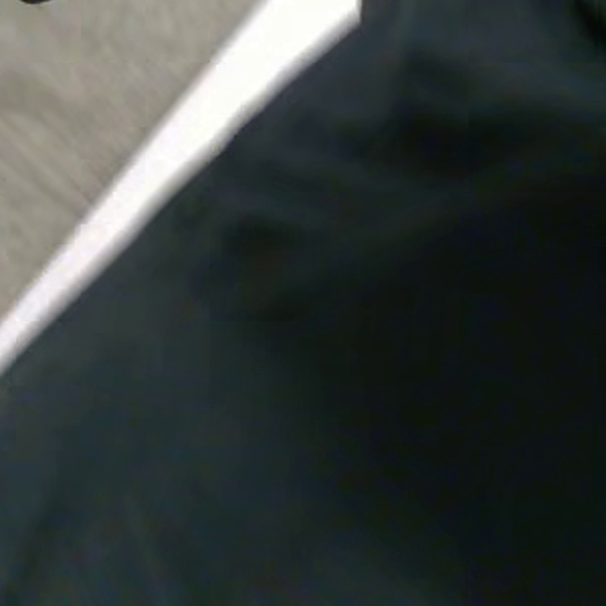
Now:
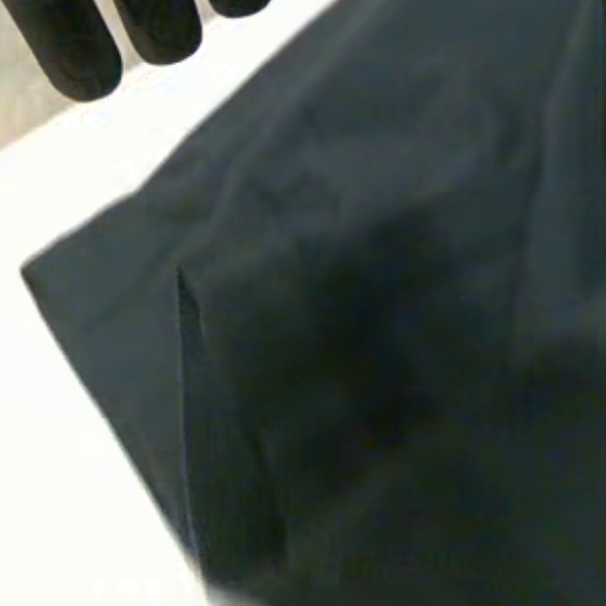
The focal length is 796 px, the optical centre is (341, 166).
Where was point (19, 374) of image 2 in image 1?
out of view
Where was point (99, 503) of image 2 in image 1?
out of view
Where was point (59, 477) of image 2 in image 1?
out of view
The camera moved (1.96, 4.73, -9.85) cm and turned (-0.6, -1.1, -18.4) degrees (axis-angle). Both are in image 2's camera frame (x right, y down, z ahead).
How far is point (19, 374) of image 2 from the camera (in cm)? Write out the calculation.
Same point in image 1: out of view, so can't triangulate
Estimated depth ~ 37.4 cm
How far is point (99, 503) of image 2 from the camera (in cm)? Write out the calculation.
Same point in image 1: out of view, so can't triangulate
Estimated depth ~ 28.3 cm
